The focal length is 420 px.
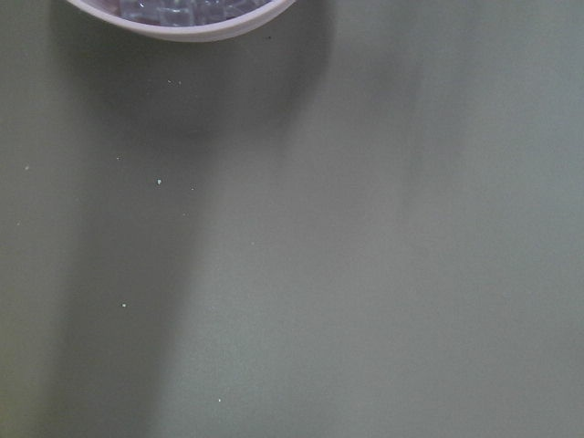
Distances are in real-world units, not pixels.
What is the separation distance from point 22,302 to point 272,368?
0.646 ft

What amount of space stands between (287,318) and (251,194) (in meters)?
0.099

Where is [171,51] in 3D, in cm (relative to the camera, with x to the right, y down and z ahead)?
(-8.7, -12.0, 30.3)

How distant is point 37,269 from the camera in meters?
0.316

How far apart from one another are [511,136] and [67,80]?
1.079ft

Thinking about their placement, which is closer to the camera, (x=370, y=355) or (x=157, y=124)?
(x=157, y=124)

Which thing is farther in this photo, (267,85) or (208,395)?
(208,395)

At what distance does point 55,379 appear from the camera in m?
0.325

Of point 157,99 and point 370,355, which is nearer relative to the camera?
point 157,99

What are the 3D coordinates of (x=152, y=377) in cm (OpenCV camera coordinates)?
(-10.8, 12.4, 32.7)

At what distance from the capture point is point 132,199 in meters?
0.313

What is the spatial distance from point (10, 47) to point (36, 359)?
0.232 metres

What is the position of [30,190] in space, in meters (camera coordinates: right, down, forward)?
(-0.193, -0.020, 0.310)

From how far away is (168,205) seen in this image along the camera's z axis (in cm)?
31.4

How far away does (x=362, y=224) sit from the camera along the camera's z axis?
319 millimetres

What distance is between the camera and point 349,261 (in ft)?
1.053

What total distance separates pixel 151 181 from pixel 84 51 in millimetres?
103

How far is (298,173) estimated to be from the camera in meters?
0.314

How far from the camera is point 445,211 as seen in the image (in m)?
0.319

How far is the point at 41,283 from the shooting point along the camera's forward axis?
1.042 ft

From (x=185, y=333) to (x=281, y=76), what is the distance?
0.679ft
